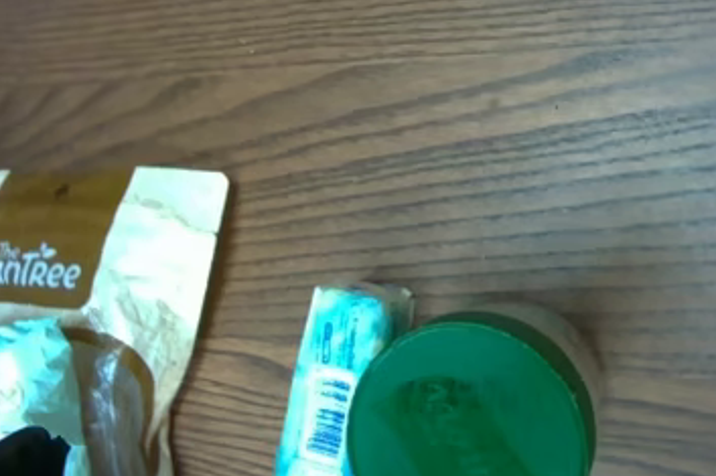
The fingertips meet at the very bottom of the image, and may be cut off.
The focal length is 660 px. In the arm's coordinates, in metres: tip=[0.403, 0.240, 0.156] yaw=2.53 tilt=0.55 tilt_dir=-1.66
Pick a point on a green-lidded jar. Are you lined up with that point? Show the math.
Green-lidded jar: pixel (467, 440)
Where the gripper would land: (501, 371)
Offset right in the image ≈ -0.009 m
Offset up in the image ≈ -0.019 m
Image right, in the arm's axes = (cos(yaw), sin(yaw)) = (cos(2.53), sin(2.53)) = (-0.819, 0.574)
Image up, in the arm's axes = (-sin(yaw), cos(yaw)) = (-0.574, -0.819)
Move = offset right * image right + offset up * image up = -0.009 * (-0.819, 0.574) + (-0.019) * (-0.574, -0.819) = (0.018, 0.010) m
Target = tip + move = (0.403, 0.240) + (0.018, 0.010) = (0.421, 0.250) m
Length of the move = sqrt(0.018^2 + 0.010^2) = 0.021 m
Lined up (within 0.02 m)? 0.021 >= 0.02, so no
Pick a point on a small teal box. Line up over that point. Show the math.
Small teal box: pixel (333, 393)
Where the gripper would land: (501, 371)
Offset right in the image ≈ -0.063 m
Offset up in the image ≈ -0.017 m
Image right, in the arm's axes = (cos(yaw), sin(yaw)) = (cos(2.53), sin(2.53)) = (-0.819, 0.574)
Image up, in the arm's axes = (-sin(yaw), cos(yaw)) = (-0.574, -0.819)
Move = offset right * image right + offset up * image up = -0.063 * (-0.819, 0.574) + (-0.017) * (-0.574, -0.819) = (0.061, -0.022) m
Target = tip + move = (0.403, 0.240) + (0.061, -0.022) = (0.464, 0.218) m
Length of the move = sqrt(0.061^2 + (-0.022)^2) = 0.065 m
Lined up to begin with (within 0.02 m)? 0.065 >= 0.02, so no
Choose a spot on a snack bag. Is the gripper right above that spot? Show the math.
Snack bag: pixel (74, 300)
Where the gripper would land: (501, 371)
Offset right in the image ≈ -0.180 m
Offset up in the image ≈ 0.011 m
Image right, in the arm's axes = (cos(yaw), sin(yaw)) = (cos(2.53), sin(2.53)) = (-0.819, 0.574)
Image up, in the arm's axes = (-sin(yaw), cos(yaw)) = (-0.574, -0.819)
Move = offset right * image right + offset up * image up = -0.180 * (-0.819, 0.574) + 0.011 * (-0.574, -0.819) = (0.141, -0.112) m
Target = tip + move = (0.403, 0.240) + (0.141, -0.112) = (0.544, 0.128) m
Length of the move = sqrt(0.141^2 + (-0.112)^2) = 0.180 m
Lined up (within 0.02 m)? 0.180 >= 0.02, so no
